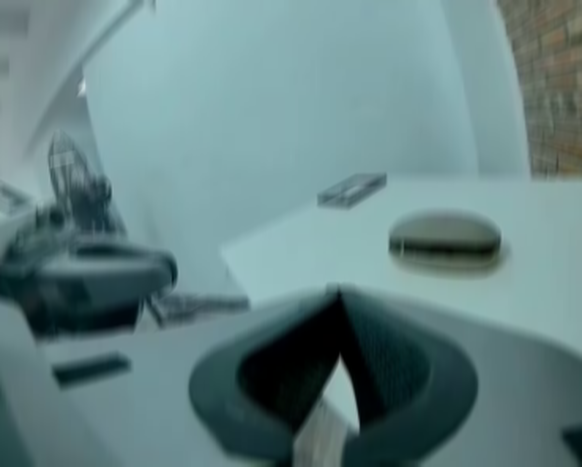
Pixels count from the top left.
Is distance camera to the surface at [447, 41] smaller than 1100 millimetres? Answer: Yes.
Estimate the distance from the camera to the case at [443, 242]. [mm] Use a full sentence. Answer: Measured from the camera, the case at [443, 242] is 279 millimetres away.
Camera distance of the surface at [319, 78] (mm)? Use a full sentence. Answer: From the lens, the surface at [319, 78] is about 825 millimetres away.
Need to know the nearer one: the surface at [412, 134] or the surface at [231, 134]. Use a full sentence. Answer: Between the surface at [412, 134] and the surface at [231, 134], the lens is nearest to the surface at [412, 134].
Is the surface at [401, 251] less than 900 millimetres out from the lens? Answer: Yes.
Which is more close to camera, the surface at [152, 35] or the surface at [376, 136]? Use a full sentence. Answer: The surface at [152, 35] and the surface at [376, 136] differ in depth, and the closer of them is the surface at [376, 136].
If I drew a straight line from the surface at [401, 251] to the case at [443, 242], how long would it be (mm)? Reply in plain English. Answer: Straight-line distance, the surface at [401, 251] to the case at [443, 242]: 72 millimetres.
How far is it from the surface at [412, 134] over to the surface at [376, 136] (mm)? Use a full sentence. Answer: The segment joining the surface at [412, 134] and the surface at [376, 136] has a length of 147 millimetres.
